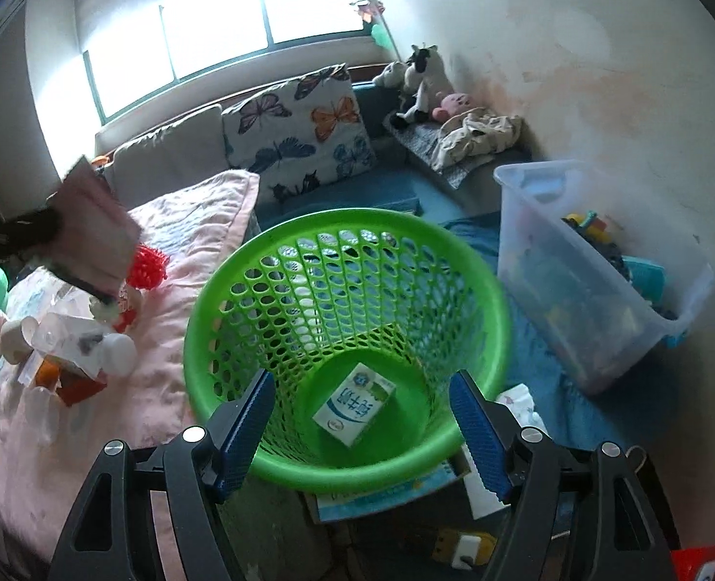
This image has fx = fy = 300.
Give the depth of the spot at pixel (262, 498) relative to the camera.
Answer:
0.213 m
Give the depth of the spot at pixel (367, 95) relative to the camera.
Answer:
1.108 m
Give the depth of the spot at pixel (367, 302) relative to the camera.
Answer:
0.392 m
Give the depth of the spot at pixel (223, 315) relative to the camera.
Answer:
0.268 m
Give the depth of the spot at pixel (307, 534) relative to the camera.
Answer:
0.269 m
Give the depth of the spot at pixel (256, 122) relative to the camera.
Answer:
0.992 m
